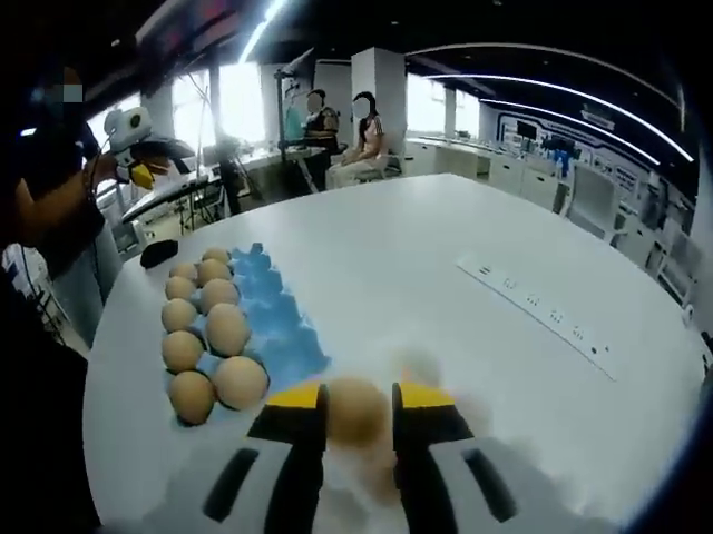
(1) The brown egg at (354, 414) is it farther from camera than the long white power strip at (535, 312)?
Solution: no
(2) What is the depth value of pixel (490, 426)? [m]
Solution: approximately 0.11 metres
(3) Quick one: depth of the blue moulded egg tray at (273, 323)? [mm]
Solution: approximately 203 millimetres
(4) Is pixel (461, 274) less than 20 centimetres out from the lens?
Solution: no
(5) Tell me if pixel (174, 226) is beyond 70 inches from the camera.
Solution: yes
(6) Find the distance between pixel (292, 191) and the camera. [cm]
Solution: approximately 208 centimetres
